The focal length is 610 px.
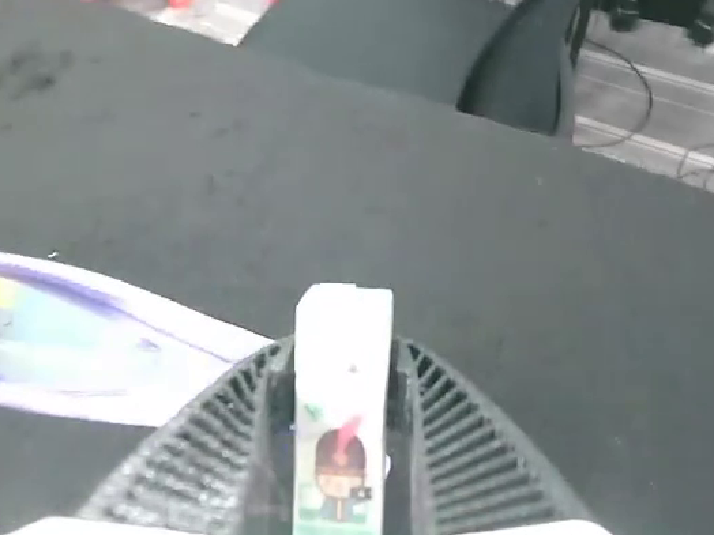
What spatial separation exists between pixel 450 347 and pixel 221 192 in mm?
206

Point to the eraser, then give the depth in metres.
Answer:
[342,440], 0.125 metres

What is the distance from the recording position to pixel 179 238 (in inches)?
17.54

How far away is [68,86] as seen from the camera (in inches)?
21.03

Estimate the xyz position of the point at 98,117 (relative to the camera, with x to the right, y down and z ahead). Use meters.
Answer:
(-0.208, -0.121, 0.513)

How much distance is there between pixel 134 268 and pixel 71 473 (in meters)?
0.136

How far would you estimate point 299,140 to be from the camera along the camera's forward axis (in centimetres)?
47.8

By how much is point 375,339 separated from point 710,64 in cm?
163.1

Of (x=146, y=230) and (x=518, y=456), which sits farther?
(x=146, y=230)

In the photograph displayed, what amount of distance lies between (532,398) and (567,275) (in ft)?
0.290

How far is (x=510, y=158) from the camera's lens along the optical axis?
449 mm

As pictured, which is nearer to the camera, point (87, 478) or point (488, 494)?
point (488, 494)

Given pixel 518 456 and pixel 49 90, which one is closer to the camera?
pixel 518 456

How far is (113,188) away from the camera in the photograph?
18.69 inches

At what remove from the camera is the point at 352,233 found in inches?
17.01

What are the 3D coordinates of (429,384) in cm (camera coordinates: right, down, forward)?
(1.4, 2.3, 11.9)

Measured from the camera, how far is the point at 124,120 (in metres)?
0.508

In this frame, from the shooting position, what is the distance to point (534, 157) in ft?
1.466
